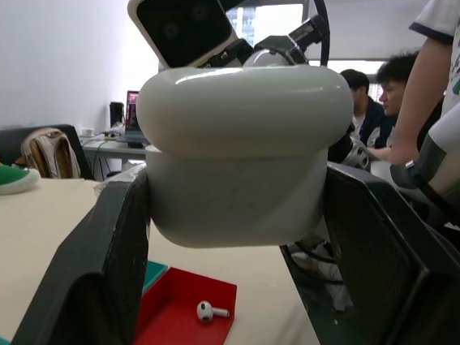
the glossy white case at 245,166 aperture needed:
5.2 centimeters
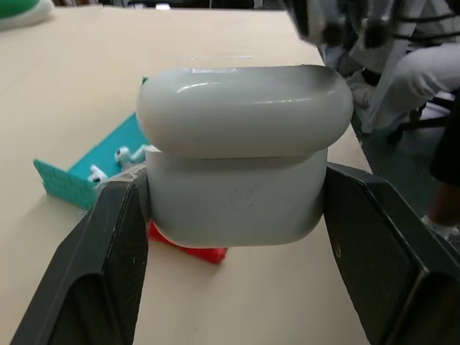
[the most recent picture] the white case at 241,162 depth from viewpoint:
8.3 centimeters
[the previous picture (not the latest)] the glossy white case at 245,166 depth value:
8.7 centimeters
